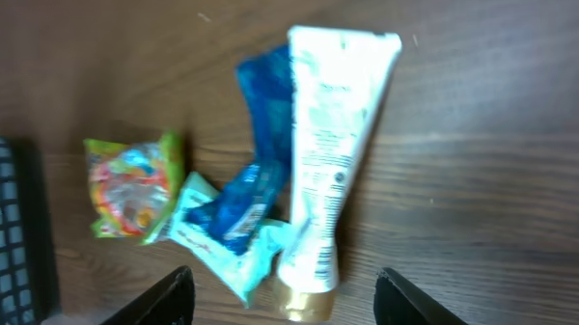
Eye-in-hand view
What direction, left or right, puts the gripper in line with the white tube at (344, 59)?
right
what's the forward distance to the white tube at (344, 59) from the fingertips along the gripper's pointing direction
6.3 in
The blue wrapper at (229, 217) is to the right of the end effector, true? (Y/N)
N
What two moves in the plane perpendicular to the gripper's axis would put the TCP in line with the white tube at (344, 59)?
1.7 in right; 2.0 in up
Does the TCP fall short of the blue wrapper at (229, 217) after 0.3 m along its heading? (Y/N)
N
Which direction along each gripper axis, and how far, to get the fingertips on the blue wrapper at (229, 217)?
1.7 in left; 2.7 in down; 5.5 in forward
